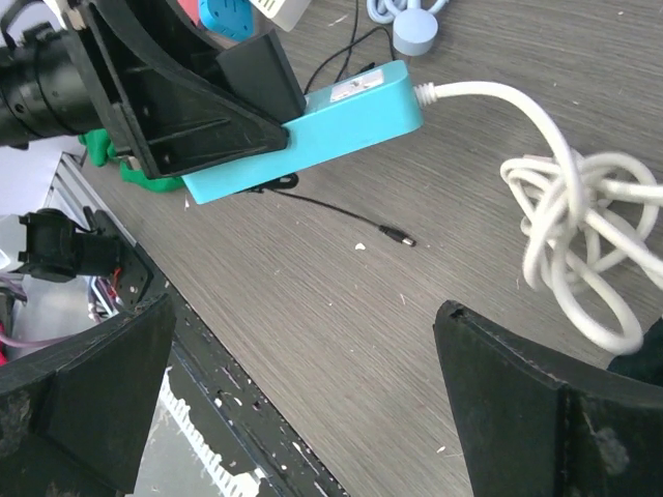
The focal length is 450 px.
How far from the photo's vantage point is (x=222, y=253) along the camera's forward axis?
0.537 meters

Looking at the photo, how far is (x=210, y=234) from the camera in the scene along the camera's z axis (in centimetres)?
55.3

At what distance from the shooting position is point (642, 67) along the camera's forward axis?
1.010 feet

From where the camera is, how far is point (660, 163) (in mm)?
297

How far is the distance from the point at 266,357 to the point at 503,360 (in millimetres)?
405

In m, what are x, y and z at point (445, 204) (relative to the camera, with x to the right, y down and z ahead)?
(0.095, -0.037, 0.379)

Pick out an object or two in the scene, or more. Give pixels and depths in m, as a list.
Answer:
- strip (323,135): 0.269 m
- thin black lead (393,234): 0.404 m

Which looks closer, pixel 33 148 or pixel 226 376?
pixel 226 376

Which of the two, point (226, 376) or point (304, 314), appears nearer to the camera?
point (304, 314)

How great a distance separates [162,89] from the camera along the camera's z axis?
0.787 ft

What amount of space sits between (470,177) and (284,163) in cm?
16.8

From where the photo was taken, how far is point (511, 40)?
36.2cm

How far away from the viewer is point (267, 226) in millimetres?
498

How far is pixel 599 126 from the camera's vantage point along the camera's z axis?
0.319 meters

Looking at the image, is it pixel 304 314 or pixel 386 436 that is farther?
pixel 304 314

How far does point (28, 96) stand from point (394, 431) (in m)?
0.361

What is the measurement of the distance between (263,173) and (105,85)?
0.100m

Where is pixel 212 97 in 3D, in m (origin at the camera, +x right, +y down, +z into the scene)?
(-0.064, -0.082, 0.241)
